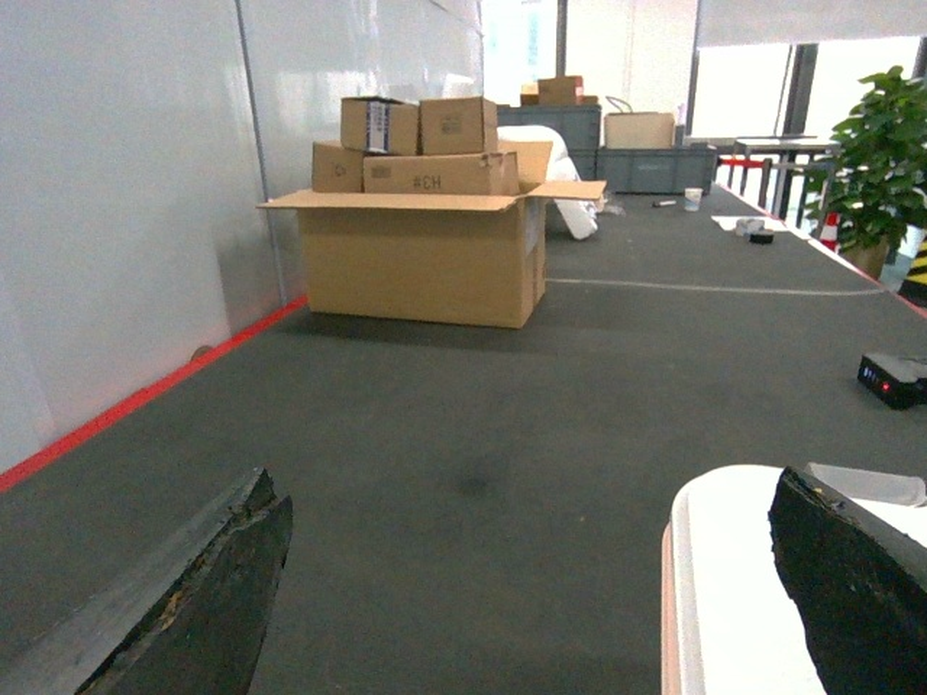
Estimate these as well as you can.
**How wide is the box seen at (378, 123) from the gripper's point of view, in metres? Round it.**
0.10 metres.

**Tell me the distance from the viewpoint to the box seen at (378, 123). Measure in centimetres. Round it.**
108 centimetres.

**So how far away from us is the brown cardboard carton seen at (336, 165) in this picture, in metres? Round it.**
1.14 metres.

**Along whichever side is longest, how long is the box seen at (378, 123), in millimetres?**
147 millimetres.

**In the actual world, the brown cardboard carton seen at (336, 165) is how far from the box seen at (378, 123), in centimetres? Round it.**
12 centimetres.

